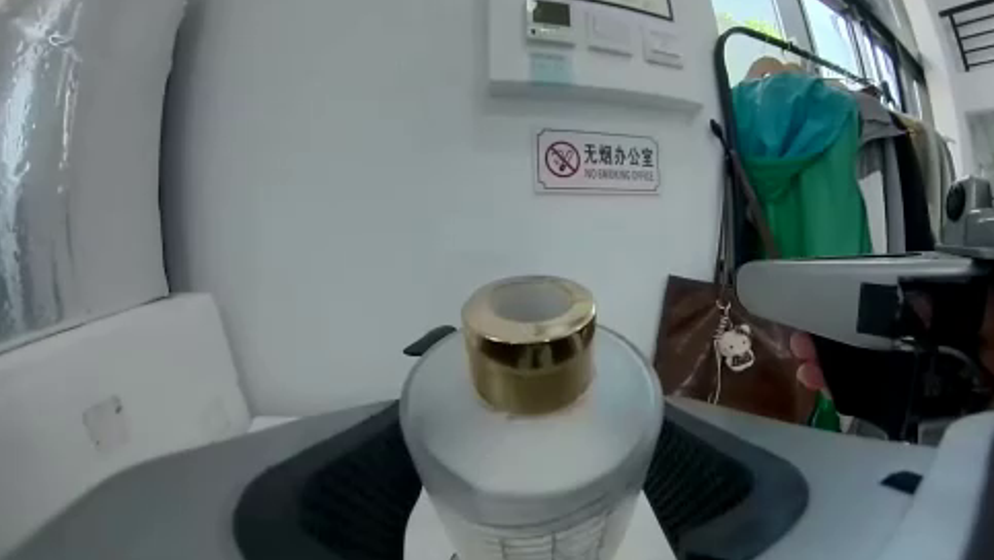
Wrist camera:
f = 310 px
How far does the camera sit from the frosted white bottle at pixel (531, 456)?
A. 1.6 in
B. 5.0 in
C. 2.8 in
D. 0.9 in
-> C. 2.8 in
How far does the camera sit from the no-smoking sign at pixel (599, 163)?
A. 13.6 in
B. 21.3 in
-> B. 21.3 in
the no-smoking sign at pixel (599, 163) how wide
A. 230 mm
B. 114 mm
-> B. 114 mm
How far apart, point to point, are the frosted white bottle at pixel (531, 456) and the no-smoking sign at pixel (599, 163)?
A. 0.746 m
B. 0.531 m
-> B. 0.531 m
